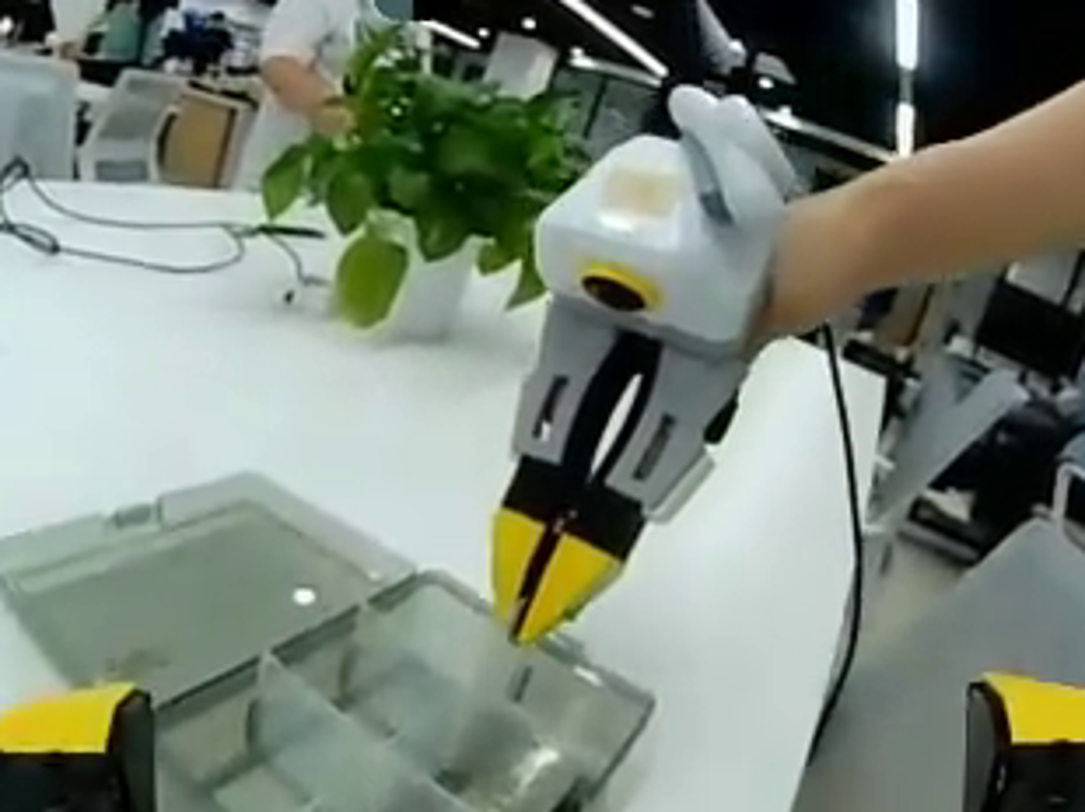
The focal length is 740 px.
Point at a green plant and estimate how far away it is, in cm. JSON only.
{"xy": [414, 180], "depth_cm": 67.7}
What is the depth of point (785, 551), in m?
0.57
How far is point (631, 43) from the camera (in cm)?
529.1
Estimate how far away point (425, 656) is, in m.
0.31
